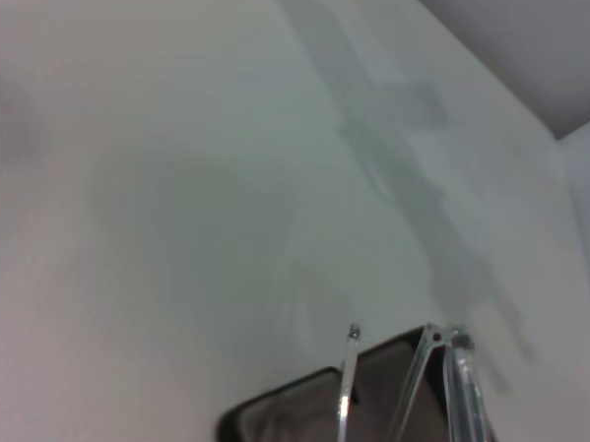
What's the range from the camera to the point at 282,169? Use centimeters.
31.5cm
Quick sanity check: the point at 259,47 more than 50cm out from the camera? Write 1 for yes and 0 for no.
0
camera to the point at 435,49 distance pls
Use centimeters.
53.5cm
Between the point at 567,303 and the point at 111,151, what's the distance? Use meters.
0.400m
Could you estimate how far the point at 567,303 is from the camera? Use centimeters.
49.1cm
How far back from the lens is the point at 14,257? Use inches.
7.8in
